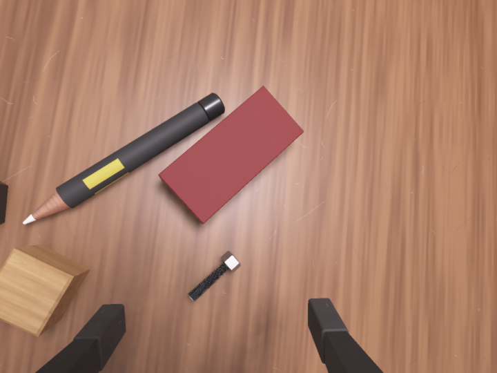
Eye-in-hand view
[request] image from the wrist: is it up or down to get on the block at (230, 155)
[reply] up
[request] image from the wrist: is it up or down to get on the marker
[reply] up
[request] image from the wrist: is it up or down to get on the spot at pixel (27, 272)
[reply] up
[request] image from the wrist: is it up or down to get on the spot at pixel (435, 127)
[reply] up
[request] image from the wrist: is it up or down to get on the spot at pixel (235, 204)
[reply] up
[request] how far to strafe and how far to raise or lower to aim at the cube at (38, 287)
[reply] left by 0.076 meters; up by 0.005 meters
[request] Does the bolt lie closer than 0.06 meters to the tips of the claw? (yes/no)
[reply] yes
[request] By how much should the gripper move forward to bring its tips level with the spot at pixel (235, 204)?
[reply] around 0.064 meters
